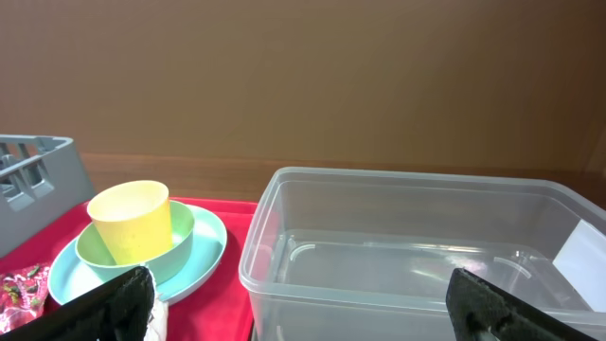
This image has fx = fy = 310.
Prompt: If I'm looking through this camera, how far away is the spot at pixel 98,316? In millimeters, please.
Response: Approximately 70 millimeters.

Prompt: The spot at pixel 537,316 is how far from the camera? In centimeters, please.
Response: Around 6.4 centimeters.

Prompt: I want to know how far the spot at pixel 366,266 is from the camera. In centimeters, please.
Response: I'd say 35.4 centimeters.

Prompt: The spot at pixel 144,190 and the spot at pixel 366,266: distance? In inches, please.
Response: 10.2 inches

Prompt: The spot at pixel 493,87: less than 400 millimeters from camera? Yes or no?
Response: No.

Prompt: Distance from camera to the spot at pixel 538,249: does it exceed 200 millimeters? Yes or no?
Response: Yes.

